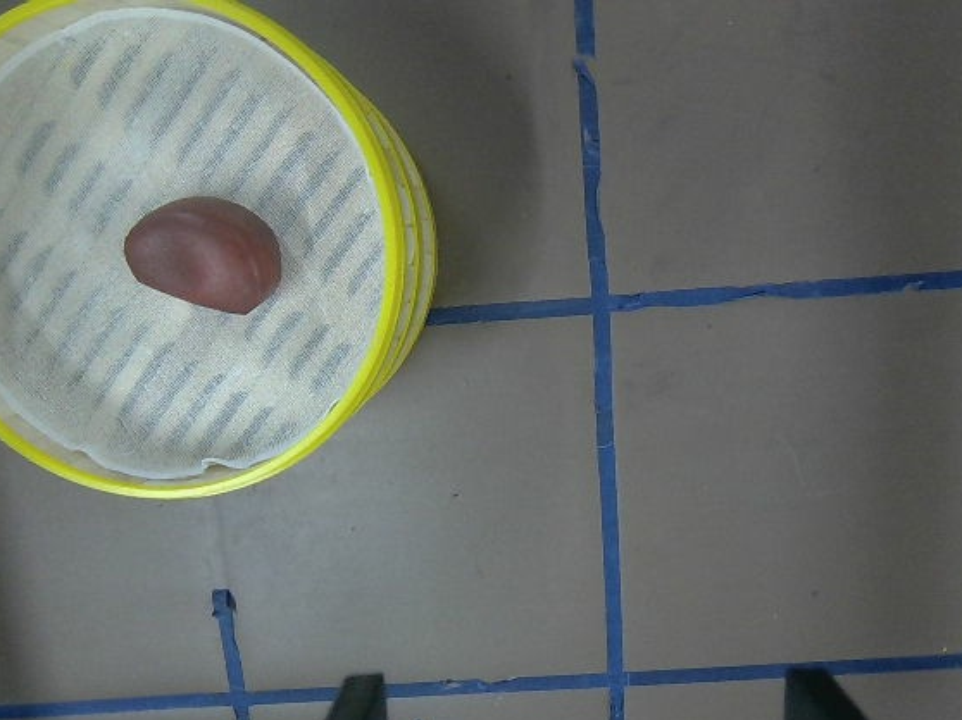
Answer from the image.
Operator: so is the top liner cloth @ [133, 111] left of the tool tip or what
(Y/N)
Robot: Y
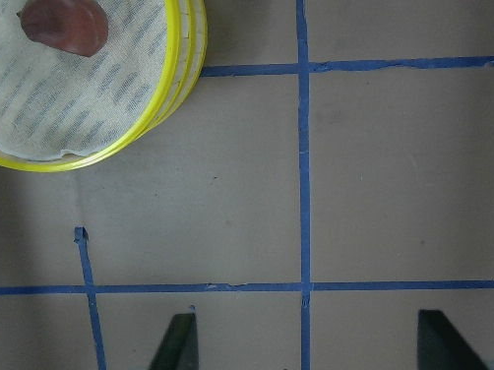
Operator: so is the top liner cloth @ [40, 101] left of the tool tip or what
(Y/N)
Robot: Y
